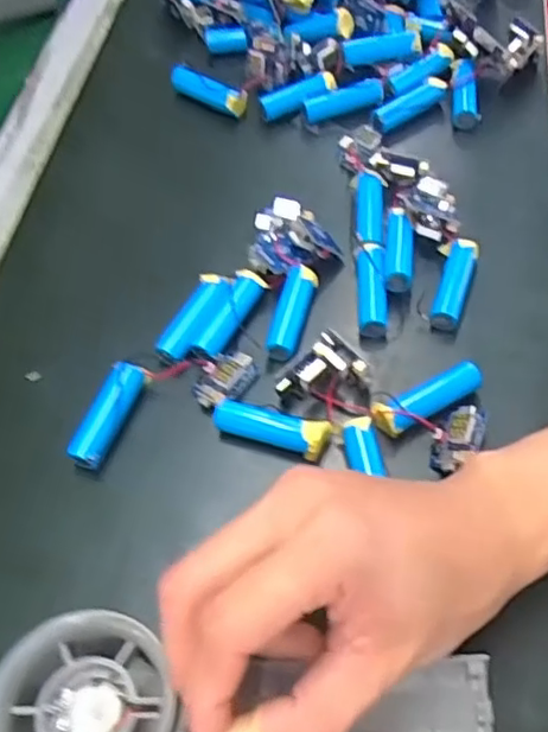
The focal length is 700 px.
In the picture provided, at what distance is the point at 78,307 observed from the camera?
0.383 meters

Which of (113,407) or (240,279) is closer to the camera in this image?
(113,407)

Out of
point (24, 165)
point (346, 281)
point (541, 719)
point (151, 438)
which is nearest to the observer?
point (541, 719)

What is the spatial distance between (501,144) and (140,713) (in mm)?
360

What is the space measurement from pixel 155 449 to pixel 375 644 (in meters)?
0.160

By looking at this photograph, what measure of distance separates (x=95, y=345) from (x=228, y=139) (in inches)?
6.71

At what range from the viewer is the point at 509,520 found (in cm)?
23.3

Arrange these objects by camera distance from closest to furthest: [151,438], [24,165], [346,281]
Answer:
[151,438], [346,281], [24,165]

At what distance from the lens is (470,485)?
0.810ft

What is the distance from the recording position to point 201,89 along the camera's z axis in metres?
0.450

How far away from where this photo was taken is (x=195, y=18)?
19.28 inches

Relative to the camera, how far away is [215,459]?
12.88 inches

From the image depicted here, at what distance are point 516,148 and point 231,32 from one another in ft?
0.639

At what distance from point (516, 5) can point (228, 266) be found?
0.934 feet

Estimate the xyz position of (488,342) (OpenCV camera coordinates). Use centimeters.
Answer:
(10.6, -1.1, 33.7)

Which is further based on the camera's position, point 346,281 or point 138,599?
point 346,281

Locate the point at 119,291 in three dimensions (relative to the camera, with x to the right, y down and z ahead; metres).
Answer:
(-0.082, -0.039, 0.387)

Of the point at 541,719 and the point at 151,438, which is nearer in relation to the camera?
the point at 541,719

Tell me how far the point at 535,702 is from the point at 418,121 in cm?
32.5

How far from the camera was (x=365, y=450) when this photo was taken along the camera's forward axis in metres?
0.301

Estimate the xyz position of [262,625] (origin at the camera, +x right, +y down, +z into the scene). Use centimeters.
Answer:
(-0.3, 7.2, 19.0)

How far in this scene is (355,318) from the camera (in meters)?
0.366

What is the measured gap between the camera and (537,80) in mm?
440
